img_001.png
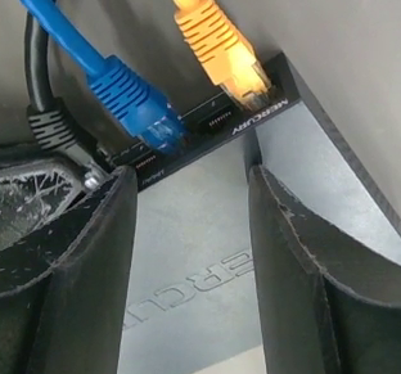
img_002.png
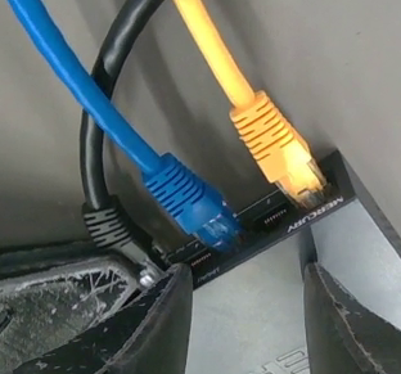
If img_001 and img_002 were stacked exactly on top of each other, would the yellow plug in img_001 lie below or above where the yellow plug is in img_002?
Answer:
above
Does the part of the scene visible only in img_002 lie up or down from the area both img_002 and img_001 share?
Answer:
up
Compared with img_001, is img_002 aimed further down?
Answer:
no
